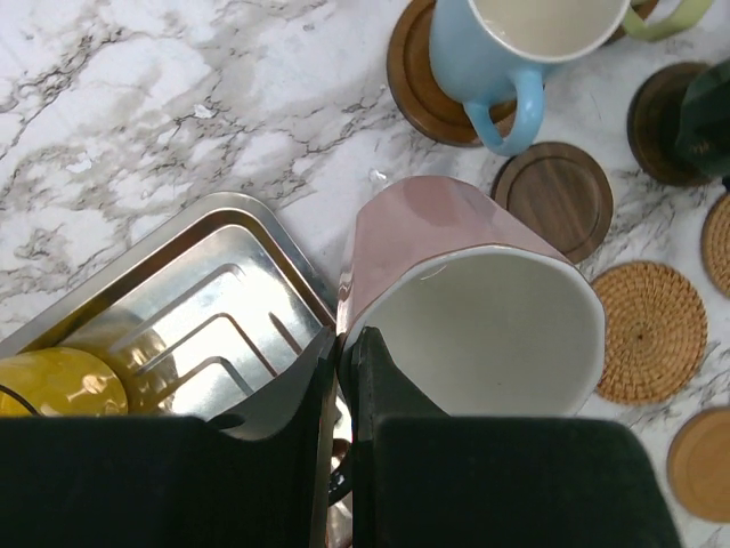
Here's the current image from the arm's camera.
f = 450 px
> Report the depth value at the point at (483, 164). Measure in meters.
0.313
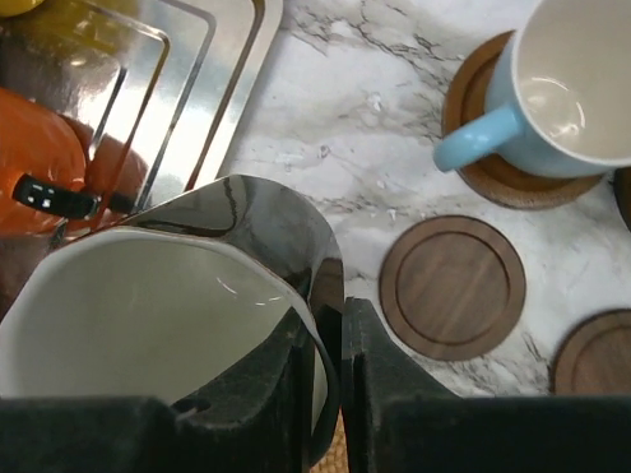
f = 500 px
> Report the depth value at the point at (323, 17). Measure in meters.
0.320
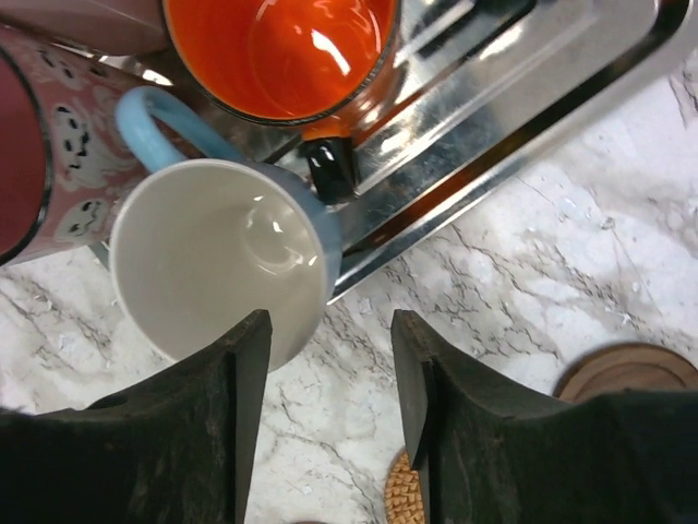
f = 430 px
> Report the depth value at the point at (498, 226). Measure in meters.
0.244
